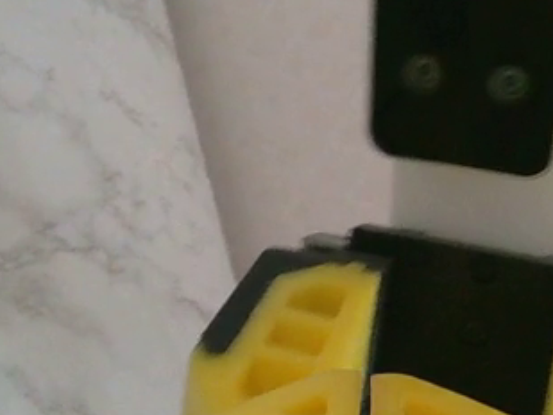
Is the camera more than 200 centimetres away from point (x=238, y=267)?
No
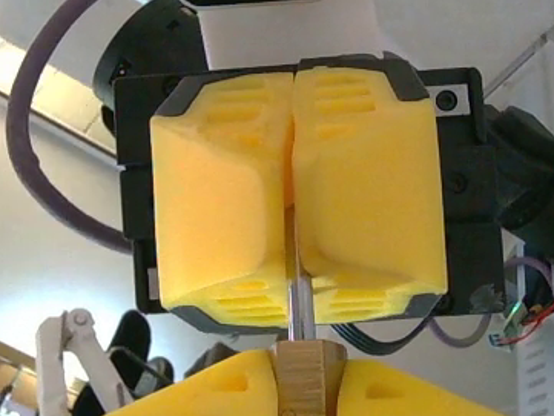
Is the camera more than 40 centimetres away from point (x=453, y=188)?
No
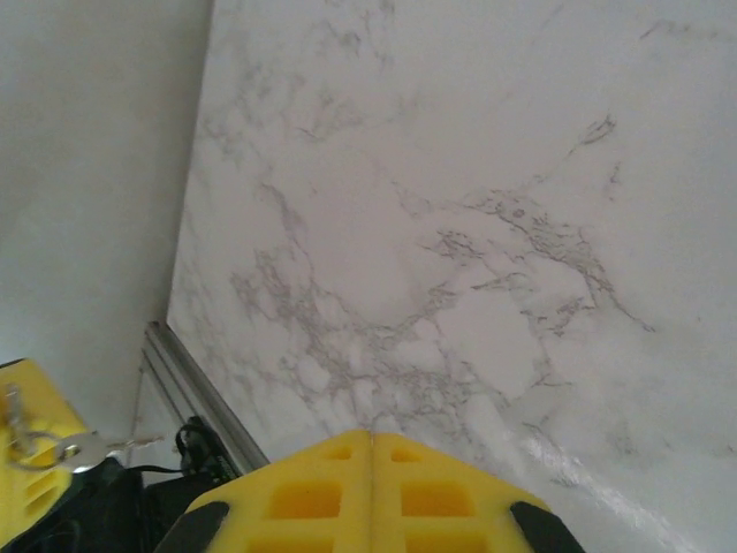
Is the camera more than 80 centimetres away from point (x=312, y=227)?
No
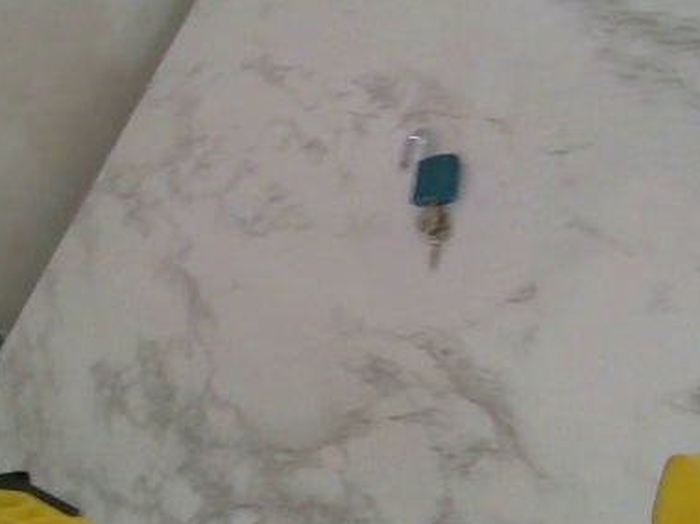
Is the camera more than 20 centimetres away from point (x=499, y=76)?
Yes
